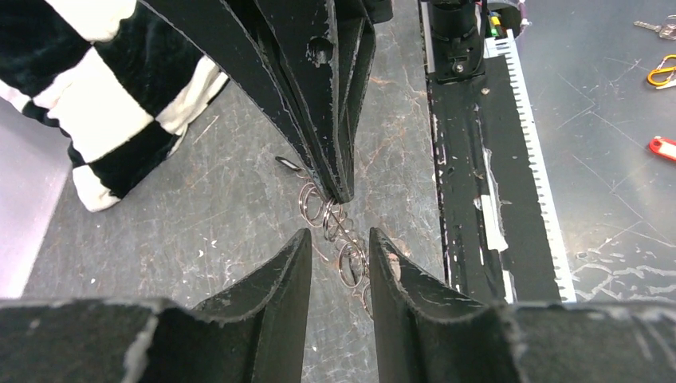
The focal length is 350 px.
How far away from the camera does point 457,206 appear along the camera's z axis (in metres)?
0.435

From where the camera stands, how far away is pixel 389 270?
0.098 meters

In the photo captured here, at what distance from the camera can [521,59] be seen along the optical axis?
0.493 m

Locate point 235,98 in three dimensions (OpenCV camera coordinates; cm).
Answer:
(-19.7, -17.2, 62.8)

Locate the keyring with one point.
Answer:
(351, 263)

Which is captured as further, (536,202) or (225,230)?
(225,230)

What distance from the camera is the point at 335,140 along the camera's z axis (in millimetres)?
132

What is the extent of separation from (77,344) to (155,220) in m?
0.607

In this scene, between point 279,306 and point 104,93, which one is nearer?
point 279,306

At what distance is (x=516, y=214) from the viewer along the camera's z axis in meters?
0.410

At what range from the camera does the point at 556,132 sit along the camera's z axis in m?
0.437

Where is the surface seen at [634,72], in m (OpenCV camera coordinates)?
(0.374, -0.155, 0.438)

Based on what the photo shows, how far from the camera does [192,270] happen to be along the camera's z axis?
50.8 cm

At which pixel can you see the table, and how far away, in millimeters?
[199,239], 526 millimeters

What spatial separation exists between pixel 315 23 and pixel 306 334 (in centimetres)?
40.1

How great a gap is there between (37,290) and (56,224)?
0.118m

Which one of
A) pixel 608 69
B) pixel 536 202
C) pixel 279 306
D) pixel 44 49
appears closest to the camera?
pixel 279 306

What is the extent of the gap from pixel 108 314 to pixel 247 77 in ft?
0.300

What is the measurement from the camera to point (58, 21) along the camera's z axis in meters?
0.492
